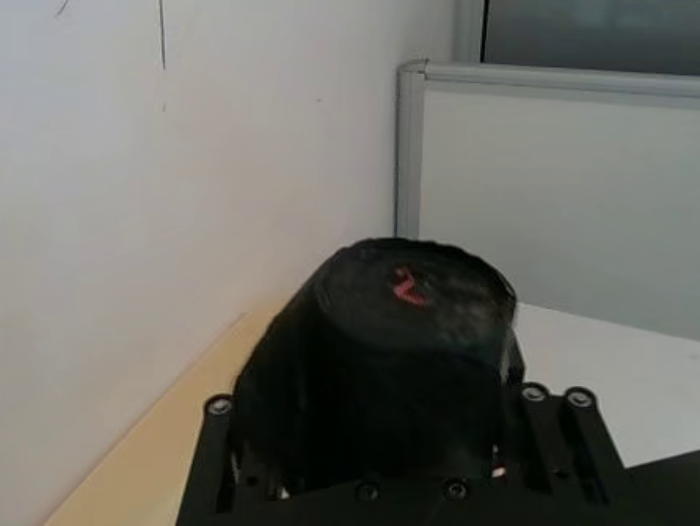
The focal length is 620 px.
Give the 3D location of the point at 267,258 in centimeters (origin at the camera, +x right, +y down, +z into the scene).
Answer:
(-7.7, -0.4, 58.7)

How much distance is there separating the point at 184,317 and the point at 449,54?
722mm

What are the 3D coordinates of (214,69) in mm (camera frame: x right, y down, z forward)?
(-99, -140, 464)

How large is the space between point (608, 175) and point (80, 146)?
62.4 centimetres

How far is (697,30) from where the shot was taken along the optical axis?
93.1 centimetres

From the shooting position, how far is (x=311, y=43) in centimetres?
59.2

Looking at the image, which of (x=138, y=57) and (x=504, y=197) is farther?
(x=504, y=197)

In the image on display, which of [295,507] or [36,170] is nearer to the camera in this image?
[295,507]

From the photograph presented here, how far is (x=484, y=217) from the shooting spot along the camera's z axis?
857mm

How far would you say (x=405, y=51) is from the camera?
0.831 m

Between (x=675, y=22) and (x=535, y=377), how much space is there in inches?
26.33

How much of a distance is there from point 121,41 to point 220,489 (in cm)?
32.4

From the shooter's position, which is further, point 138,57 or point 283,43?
point 283,43

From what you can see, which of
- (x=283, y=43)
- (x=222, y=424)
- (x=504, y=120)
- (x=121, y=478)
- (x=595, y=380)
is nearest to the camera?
(x=222, y=424)

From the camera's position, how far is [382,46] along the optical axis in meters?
0.752

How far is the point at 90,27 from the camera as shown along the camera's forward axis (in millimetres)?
356

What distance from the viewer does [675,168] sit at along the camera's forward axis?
730 mm

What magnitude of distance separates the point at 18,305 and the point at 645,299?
74.9 centimetres

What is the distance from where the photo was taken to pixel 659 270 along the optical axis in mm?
791

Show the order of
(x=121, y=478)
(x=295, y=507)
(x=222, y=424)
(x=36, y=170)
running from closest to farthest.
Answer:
(x=295, y=507) → (x=222, y=424) → (x=36, y=170) → (x=121, y=478)

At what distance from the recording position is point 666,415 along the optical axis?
54.4 cm

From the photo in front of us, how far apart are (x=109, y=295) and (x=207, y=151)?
13.5 centimetres

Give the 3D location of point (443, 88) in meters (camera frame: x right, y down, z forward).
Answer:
(0.120, -0.222, 0.798)
